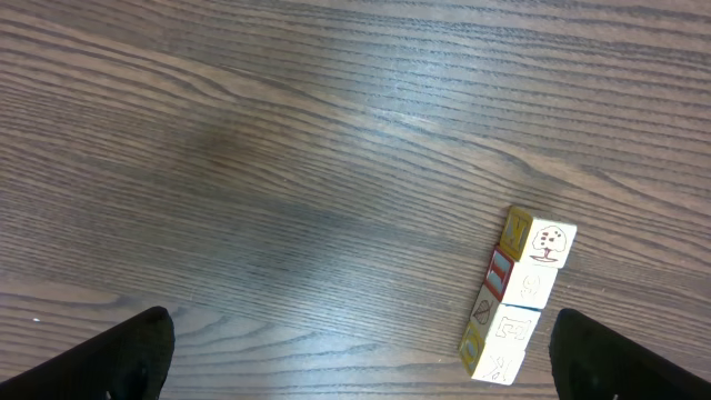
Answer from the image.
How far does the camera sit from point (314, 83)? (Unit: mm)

218 millimetres

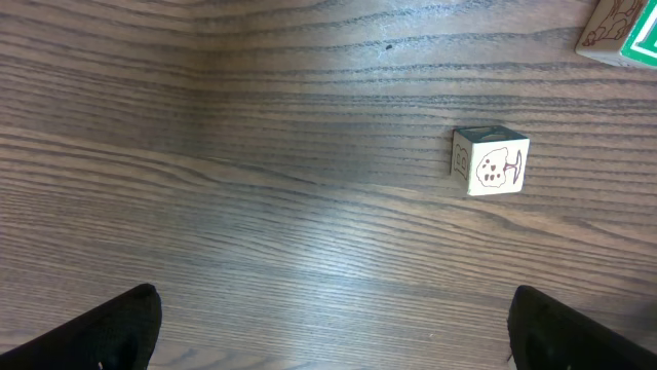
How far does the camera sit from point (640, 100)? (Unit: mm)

195 millimetres

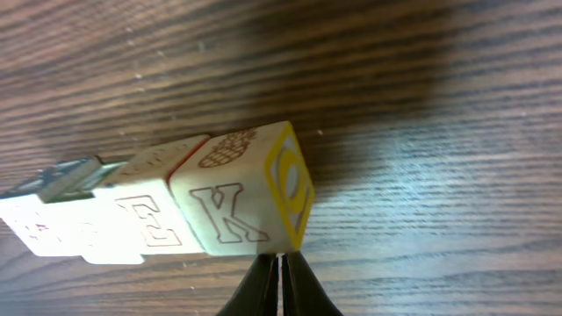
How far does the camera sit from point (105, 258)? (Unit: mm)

105 millimetres

